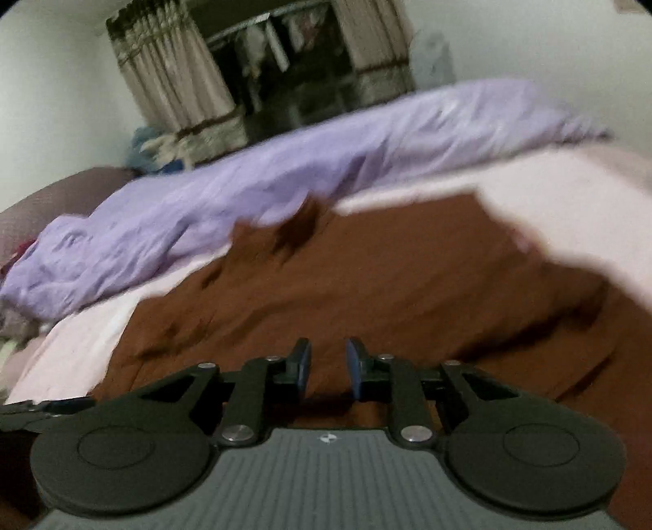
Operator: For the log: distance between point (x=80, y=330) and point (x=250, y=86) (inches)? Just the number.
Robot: 119.9
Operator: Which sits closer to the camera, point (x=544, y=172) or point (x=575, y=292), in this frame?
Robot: point (x=575, y=292)
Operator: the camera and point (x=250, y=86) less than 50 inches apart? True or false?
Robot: false
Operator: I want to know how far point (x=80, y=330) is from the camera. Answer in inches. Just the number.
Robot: 18.9
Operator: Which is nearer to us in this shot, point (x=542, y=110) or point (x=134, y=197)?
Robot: point (x=542, y=110)
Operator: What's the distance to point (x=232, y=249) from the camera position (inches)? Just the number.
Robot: 16.2
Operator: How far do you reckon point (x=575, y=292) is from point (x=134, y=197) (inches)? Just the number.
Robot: 67.7
